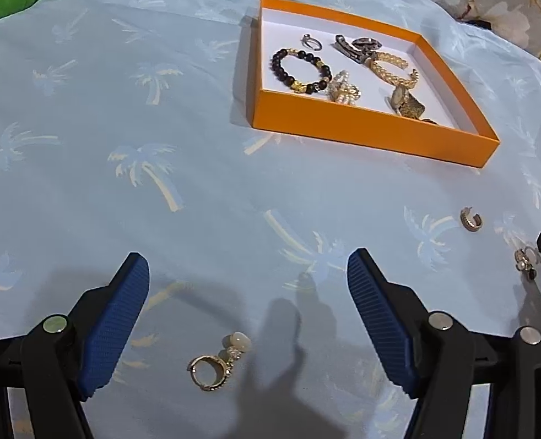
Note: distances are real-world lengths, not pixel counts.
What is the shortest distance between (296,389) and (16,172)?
7.21 inches

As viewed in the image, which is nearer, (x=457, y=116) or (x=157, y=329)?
(x=157, y=329)

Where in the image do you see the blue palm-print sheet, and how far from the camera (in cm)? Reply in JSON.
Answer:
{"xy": [25, 148], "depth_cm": 16.4}

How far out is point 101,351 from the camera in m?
0.073

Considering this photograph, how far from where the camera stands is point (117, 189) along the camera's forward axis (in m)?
0.166

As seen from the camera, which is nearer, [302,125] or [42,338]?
[42,338]

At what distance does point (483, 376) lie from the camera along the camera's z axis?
6.8 centimetres

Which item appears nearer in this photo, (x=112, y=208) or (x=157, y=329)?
(x=157, y=329)

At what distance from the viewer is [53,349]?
63 mm

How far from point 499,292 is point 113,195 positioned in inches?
9.30

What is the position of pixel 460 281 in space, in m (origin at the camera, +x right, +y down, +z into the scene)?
(0.112, 0.041, 0.177)

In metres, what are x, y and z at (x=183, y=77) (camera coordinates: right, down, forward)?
(-0.068, -0.109, 0.240)

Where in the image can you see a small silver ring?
[312, 43]

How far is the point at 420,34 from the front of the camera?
0.344 meters

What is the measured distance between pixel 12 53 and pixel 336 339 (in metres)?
0.341

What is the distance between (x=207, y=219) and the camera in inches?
6.65

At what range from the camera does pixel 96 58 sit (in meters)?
0.233

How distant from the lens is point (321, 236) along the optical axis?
178 mm

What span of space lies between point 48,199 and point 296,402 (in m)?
0.153
